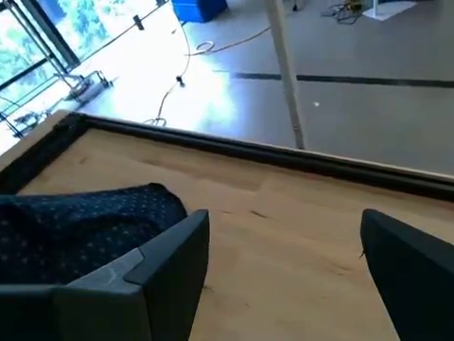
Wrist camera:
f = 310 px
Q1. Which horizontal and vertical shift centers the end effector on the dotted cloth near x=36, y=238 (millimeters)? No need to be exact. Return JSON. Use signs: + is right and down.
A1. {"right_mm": -245, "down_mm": 121}

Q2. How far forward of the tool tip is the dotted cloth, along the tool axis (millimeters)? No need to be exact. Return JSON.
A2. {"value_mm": 175}

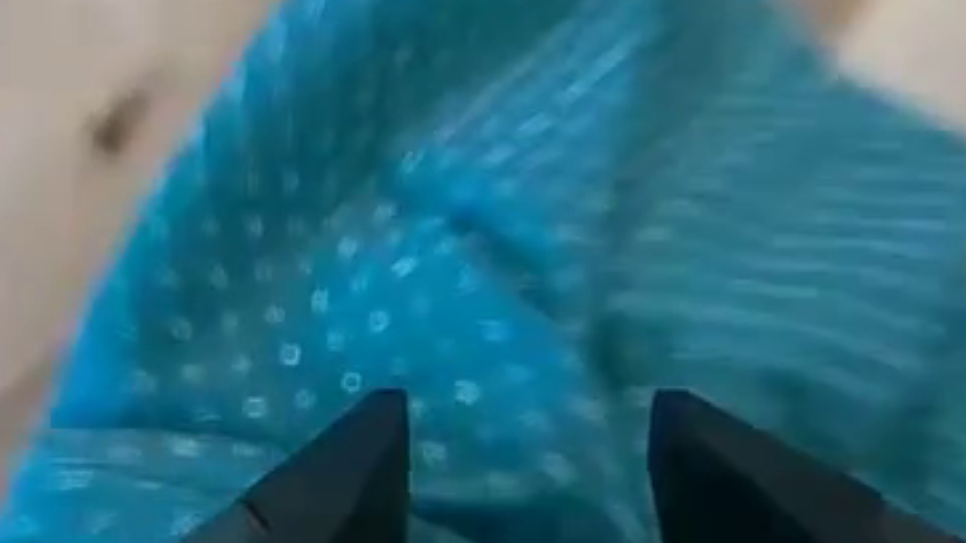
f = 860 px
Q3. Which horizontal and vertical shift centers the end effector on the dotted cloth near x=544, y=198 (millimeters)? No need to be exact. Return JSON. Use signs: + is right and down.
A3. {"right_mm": 7, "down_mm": -18}

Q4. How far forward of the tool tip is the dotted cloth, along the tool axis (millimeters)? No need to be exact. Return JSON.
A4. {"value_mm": 45}

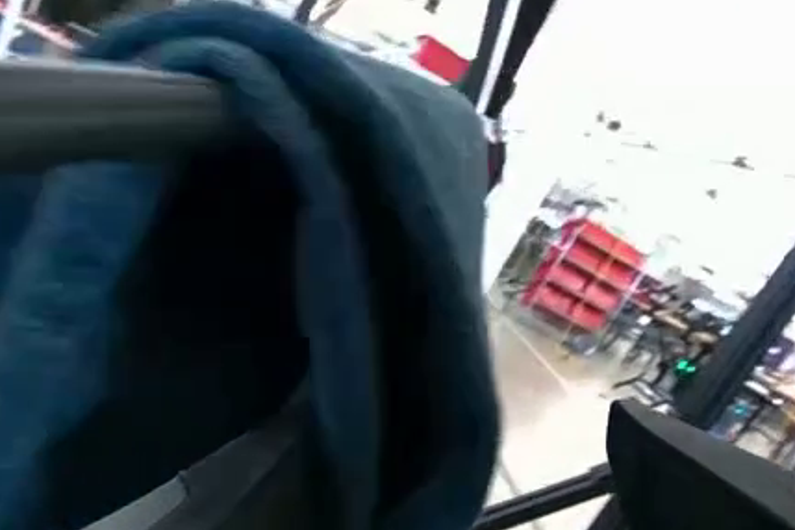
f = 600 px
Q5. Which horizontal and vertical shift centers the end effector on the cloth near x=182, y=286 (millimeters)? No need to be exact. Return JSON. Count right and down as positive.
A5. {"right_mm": -48, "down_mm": -26}

